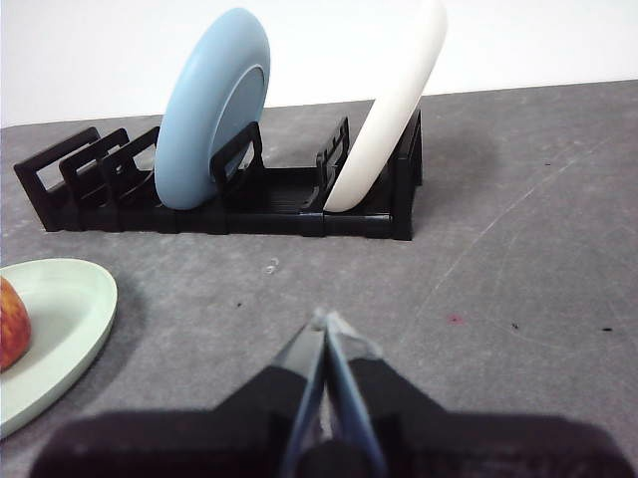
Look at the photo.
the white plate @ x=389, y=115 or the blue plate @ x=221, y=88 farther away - the blue plate
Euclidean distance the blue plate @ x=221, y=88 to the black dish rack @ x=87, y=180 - 0.23 m
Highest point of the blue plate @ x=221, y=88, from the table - 0.18 m
